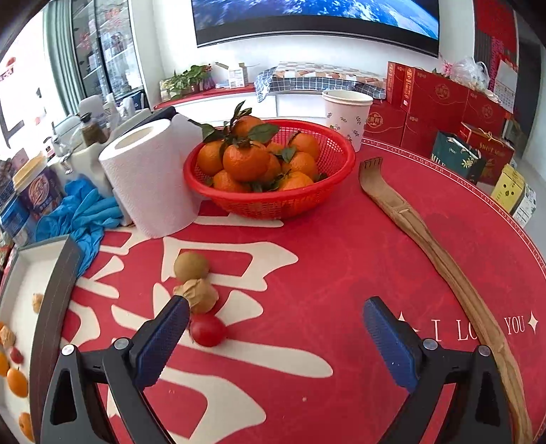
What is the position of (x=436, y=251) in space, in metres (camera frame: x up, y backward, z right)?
(-0.024, -0.153, 0.146)

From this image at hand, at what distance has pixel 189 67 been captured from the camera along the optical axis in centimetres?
146.6

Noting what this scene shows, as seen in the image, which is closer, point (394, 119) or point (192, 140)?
point (192, 140)

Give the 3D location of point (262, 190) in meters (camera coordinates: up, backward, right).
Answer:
(0.030, -0.205, -0.010)

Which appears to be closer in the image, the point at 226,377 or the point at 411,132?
the point at 226,377

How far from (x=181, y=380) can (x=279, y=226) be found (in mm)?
152

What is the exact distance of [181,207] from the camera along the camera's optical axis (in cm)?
19.8

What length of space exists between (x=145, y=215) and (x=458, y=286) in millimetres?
288

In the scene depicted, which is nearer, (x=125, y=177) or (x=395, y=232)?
(x=125, y=177)

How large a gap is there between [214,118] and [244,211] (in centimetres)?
160.3

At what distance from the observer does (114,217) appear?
221 mm

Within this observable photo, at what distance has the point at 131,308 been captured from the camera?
14.8 cm

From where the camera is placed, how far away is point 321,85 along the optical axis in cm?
117.2

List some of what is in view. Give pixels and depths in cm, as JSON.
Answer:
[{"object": "wooden back scratcher", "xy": [440, 263], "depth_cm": 14.5}, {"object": "paper cup", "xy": [348, 110], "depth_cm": 24.5}, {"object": "red cherry tomato", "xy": [207, 330], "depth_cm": 11.8}, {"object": "paper roll", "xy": [150, 178], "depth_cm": 16.3}]

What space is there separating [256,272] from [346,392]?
112mm

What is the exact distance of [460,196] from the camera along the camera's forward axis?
0.22 metres

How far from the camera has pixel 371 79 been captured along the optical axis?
1.10 metres

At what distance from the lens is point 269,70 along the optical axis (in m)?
1.29
